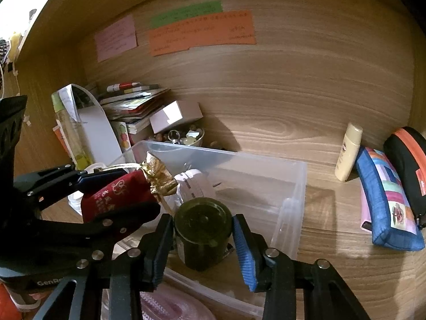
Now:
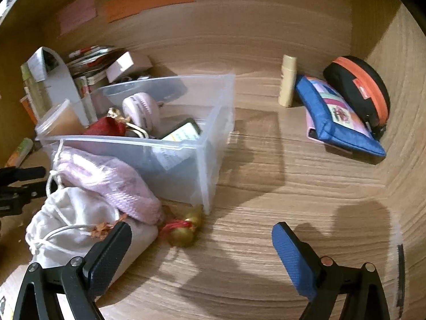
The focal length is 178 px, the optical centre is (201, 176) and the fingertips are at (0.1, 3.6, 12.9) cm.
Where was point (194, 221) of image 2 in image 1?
out of view
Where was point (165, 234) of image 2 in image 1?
out of view
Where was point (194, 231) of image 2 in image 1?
out of view
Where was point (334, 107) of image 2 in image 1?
[394, 204]
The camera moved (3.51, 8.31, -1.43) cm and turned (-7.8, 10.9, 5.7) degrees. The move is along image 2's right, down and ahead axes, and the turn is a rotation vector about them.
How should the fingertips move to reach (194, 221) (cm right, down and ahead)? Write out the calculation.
Match in image 1: out of view, so can't triangulate
Estimated depth: about 13.8 cm
Right of the camera = (x - centre x) * depth / focal length = (194 - 201) * 13.8 / 178 = -0.5 cm
Down from the camera = (y - centre y) * depth / focal length = (221 - 176) * 13.8 / 178 = 3.5 cm
Offset = (right, down, depth) - fingertips = (-0.5, 3.5, 13.8) - (0.1, 3.6, 12.9) = (-0.6, -0.1, 0.9) cm
Between the fingers? maybe
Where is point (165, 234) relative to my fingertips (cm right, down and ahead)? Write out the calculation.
Match in image 1: out of view, so can't triangulate
Estimated depth: about 13.6 cm
Right of the camera: about -2.9 cm
Down from the camera: about 4.7 cm
Offset = (right, down, depth) - fingertips = (-2.9, 4.7, 13.6) - (0.1, 3.6, 12.9) = (-3.0, 1.1, 0.7) cm
Between the fingers? maybe
